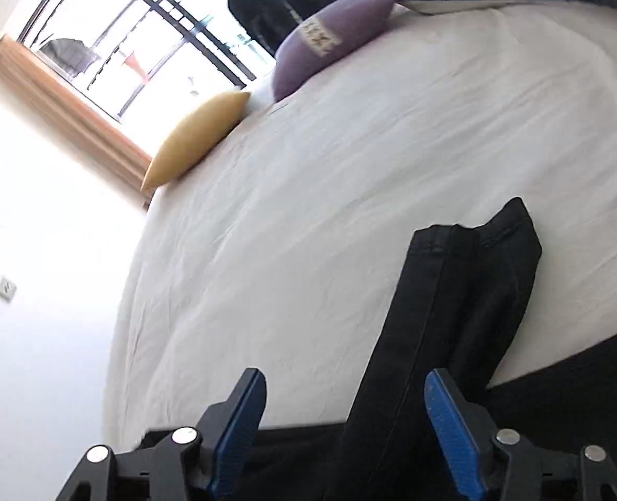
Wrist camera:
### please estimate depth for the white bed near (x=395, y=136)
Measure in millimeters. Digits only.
365

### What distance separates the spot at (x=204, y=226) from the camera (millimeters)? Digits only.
564

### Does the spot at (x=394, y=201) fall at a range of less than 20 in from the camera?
Yes.

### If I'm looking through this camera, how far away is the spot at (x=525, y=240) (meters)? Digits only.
0.183

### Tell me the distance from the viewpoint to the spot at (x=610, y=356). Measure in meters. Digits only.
0.117

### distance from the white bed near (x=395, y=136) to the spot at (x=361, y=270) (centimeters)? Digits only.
18.8

